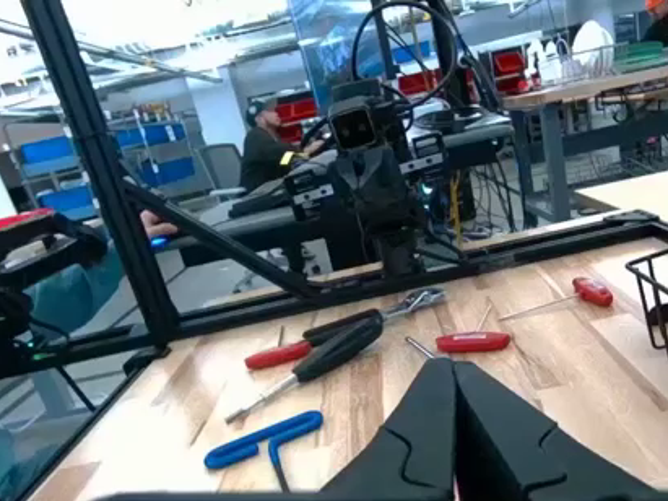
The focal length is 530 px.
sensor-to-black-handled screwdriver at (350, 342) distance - 21.6 in.
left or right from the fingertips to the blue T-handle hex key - Left.
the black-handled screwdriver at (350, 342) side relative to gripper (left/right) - Left.
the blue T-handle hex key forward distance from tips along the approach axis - 11.0 in.
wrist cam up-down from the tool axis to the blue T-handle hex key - 8.1 in down.
